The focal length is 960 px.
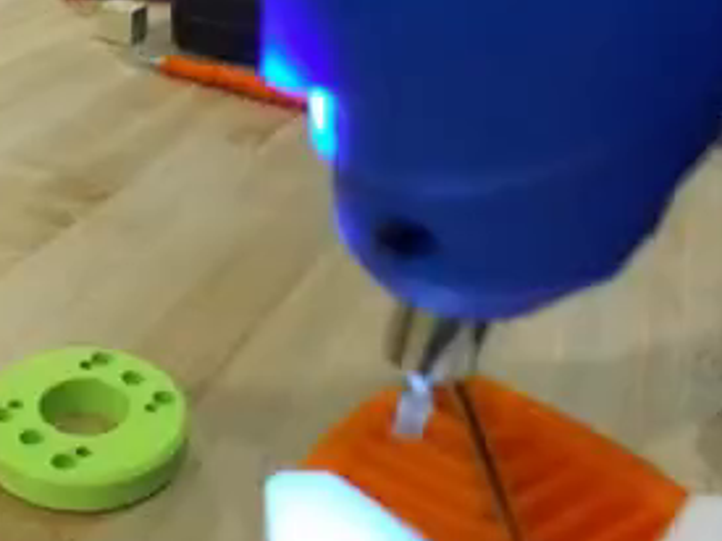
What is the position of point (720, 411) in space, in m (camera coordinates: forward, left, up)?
(0.508, -0.179, -0.072)

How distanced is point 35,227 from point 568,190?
0.50 meters

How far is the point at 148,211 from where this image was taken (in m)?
0.58

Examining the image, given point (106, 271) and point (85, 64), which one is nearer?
point (106, 271)

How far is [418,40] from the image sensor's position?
0.260ft

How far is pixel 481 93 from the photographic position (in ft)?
0.26

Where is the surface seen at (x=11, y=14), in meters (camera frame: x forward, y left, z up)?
(0.844, 0.313, 0.230)

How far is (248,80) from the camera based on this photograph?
2.485 feet

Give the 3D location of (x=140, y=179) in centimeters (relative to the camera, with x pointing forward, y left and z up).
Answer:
(61.0, 14.2, 5.9)

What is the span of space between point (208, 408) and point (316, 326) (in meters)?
0.09

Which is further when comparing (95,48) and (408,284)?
(95,48)

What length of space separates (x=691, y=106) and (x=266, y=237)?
498mm

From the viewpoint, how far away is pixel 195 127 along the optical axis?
0.70 metres

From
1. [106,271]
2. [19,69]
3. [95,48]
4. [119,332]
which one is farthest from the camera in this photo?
[95,48]

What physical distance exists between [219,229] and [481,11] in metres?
0.51

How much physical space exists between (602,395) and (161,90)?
0.42 meters

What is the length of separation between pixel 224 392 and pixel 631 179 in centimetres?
37.1

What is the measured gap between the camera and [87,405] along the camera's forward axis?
1.319 ft

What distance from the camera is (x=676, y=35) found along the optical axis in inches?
3.06

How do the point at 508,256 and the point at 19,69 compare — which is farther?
the point at 19,69

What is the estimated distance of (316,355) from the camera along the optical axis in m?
0.48

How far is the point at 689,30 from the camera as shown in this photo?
7.8 centimetres

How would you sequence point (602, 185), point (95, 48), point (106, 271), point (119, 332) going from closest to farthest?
point (602, 185)
point (119, 332)
point (106, 271)
point (95, 48)
